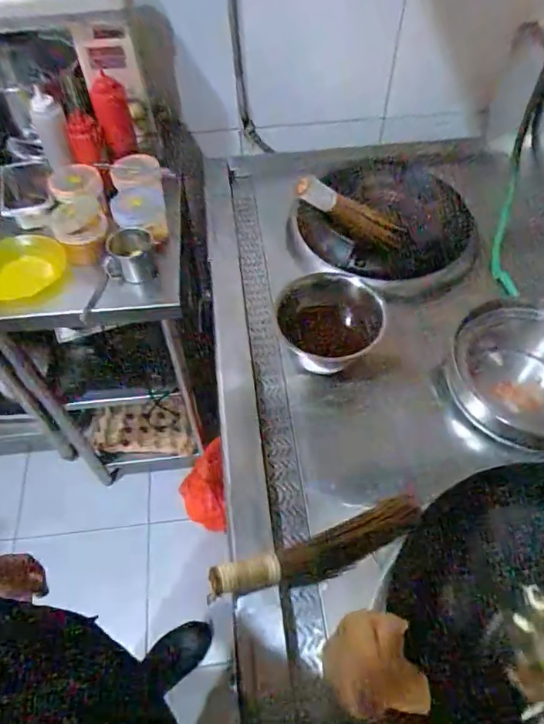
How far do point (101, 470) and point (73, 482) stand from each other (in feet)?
0.336

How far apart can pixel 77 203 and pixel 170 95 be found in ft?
1.162

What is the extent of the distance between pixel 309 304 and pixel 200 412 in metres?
0.611

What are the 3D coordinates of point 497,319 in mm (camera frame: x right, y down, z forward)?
(463, -87, 1036)

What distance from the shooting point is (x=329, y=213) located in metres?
1.107

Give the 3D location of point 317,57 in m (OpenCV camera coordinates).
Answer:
(0.084, -0.562, 0.941)

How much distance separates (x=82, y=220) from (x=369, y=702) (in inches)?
37.95

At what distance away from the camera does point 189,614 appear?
4.625 ft

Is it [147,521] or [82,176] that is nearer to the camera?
[82,176]

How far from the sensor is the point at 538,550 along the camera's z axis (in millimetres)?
694

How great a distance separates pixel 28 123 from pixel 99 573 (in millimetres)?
1225

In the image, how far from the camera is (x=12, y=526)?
5.190ft

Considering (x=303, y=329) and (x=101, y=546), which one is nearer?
(x=303, y=329)

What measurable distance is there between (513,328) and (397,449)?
0.342m

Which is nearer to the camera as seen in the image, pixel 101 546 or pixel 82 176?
pixel 82 176

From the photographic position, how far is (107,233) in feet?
3.324

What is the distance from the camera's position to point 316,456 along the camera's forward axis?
1112 millimetres

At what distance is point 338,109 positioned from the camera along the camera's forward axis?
1140 millimetres

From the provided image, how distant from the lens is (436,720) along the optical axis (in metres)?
0.637

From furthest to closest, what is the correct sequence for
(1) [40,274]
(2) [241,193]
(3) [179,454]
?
(3) [179,454], (2) [241,193], (1) [40,274]

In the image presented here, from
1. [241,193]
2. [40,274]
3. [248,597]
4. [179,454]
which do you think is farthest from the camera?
[179,454]

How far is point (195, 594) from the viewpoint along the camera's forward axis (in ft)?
4.724

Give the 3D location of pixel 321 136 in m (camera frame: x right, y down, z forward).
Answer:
(0.130, -0.591, 1.334)
